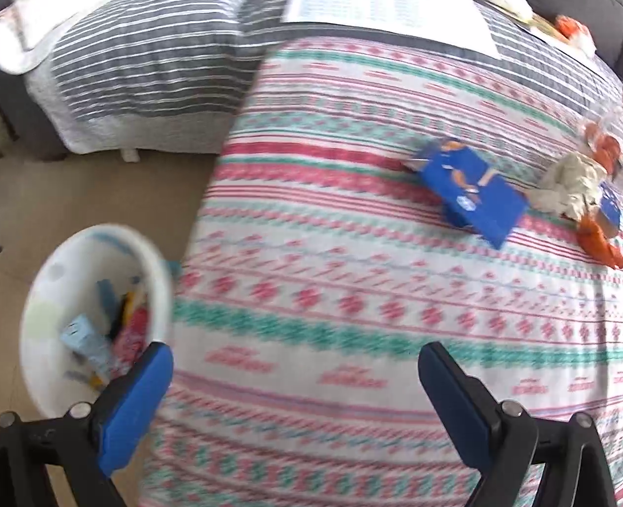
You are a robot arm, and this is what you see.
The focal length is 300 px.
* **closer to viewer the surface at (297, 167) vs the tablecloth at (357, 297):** The tablecloth at (357, 297).
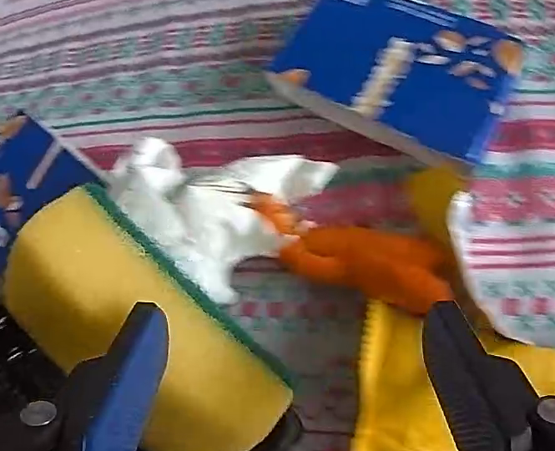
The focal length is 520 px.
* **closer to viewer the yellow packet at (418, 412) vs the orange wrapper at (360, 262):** The yellow packet.
